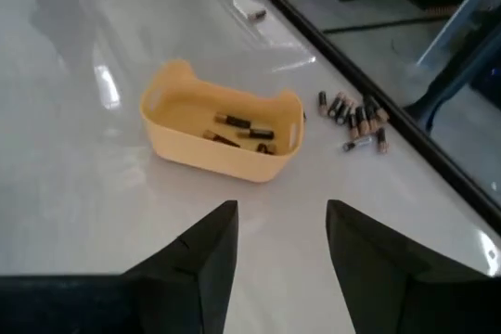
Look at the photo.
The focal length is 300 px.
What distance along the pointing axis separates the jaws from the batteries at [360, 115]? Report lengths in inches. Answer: 12.8 inches more.
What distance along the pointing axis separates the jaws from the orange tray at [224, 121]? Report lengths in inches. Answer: 10.1 inches more.
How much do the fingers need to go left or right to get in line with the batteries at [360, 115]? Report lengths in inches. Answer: For the batteries at [360, 115]: 5.3 inches right.
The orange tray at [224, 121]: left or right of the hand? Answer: Confirmed: left.
